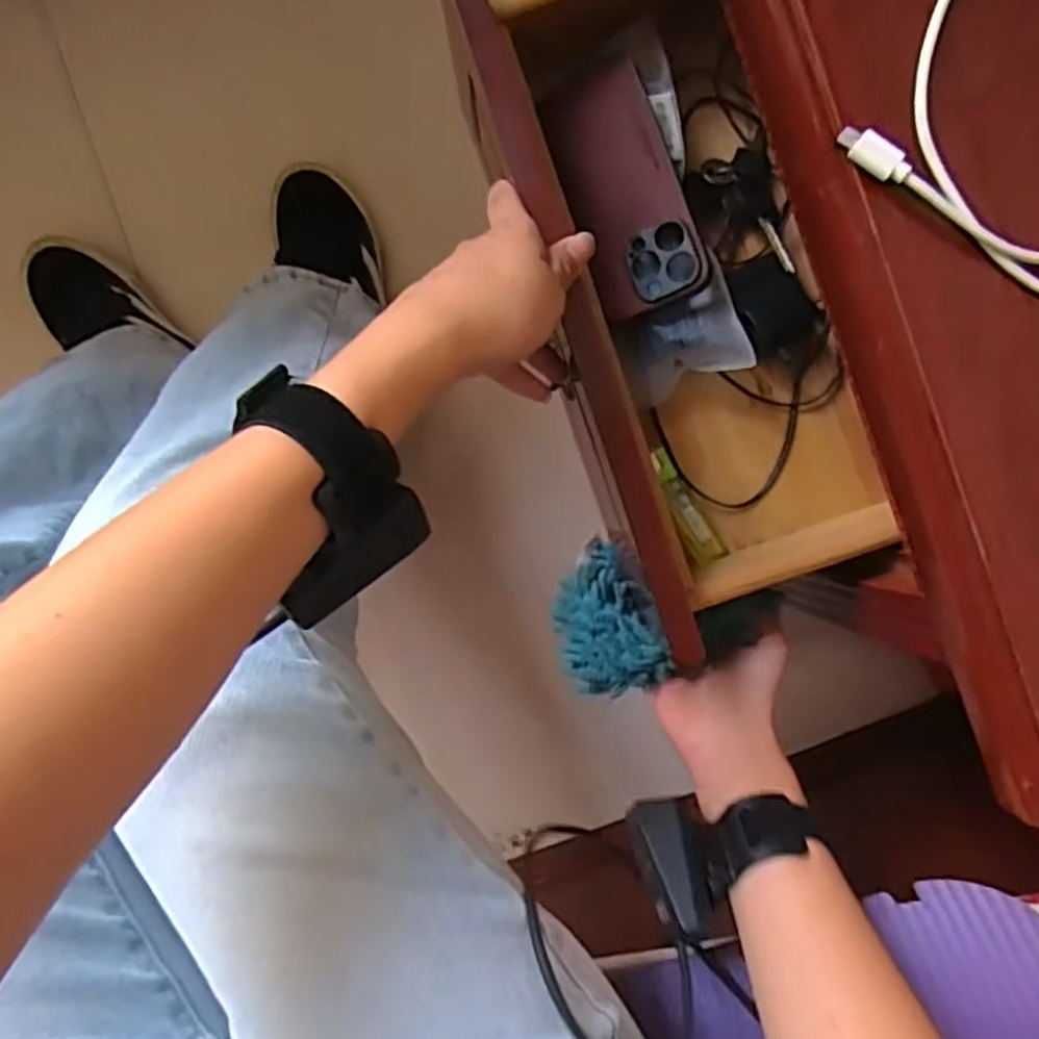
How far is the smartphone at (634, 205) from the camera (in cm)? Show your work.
Edges: (580, 78), (663, 304)
Real span parallel to the image plane ≈ 14.4 cm
Span in pixels = √((663 - 580)² + (304 - 78)²) = 241 px
Focal length ≈ 770 px
Distance = focal length × real span / span in pixels = 770 × 14.4 / 241 = 46.0 cm
